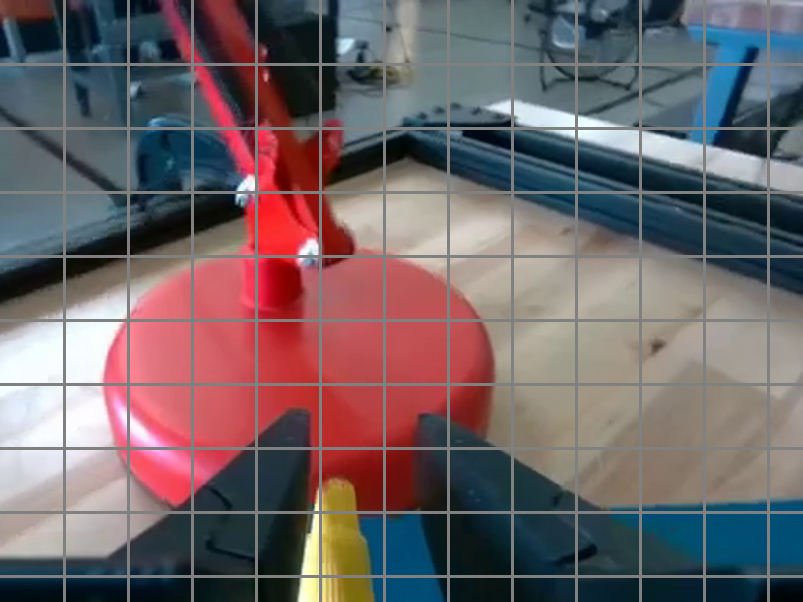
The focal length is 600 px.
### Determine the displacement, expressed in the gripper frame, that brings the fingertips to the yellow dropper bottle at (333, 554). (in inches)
Left by 0.3 inches, then down by 0.4 inches, then back by 0.7 inches

